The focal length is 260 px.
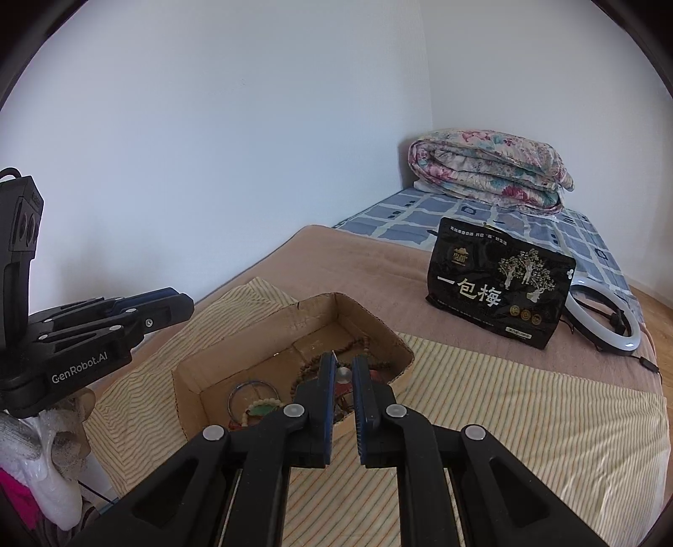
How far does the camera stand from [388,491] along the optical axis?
201 mm

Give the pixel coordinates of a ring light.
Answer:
[606,320]

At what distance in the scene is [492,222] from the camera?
748mm

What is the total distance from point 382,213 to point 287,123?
467mm

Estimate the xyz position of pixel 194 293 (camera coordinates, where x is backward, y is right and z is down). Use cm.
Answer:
(-49.4, -30.9, 0.2)

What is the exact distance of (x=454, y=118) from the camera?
3.749 feet

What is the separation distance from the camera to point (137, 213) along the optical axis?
34.0 centimetres

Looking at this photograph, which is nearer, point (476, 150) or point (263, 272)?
point (263, 272)

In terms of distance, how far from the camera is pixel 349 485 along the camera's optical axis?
21.1 cm

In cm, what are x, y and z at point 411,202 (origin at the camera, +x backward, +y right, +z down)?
(-96.7, 29.0, -36.3)

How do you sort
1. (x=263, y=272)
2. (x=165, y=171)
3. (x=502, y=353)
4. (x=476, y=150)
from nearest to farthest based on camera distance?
(x=502, y=353), (x=165, y=171), (x=263, y=272), (x=476, y=150)

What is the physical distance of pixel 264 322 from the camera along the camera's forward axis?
0.338 m

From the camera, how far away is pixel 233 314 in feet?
1.448

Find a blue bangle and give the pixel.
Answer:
(253, 389)

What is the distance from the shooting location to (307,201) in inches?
27.07

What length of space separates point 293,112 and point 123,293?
562 mm

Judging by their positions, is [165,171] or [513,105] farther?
[513,105]

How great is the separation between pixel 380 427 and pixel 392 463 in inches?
0.51

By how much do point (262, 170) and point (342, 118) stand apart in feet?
1.146
